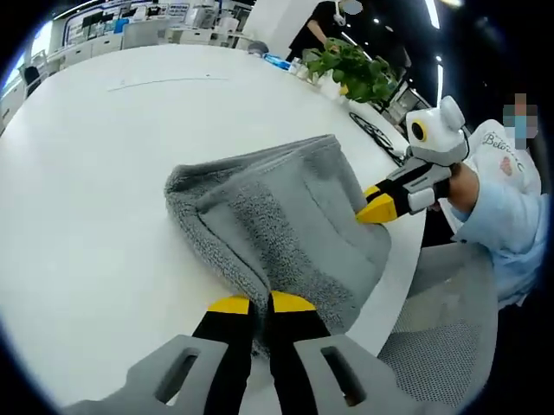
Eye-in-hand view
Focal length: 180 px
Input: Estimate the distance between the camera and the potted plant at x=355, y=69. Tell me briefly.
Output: About 477 mm from the camera.
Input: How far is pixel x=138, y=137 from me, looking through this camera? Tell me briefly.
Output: The depth is 166 mm.
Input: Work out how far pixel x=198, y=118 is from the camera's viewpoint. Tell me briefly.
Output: Depth: 224 mm.
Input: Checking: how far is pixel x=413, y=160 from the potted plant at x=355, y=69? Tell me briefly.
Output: My estimate is 540 mm.
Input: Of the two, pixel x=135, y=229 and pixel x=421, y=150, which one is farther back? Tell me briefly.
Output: That would be pixel x=421, y=150.
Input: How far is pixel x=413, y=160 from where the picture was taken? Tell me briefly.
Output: The depth is 198 mm.
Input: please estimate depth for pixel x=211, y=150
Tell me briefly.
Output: Approximately 199 mm.
